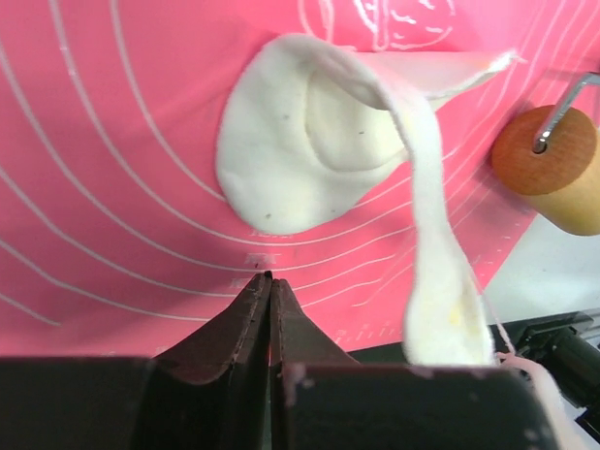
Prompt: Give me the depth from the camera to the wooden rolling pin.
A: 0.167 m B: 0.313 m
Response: A

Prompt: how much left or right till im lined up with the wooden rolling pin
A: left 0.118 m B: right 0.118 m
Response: B

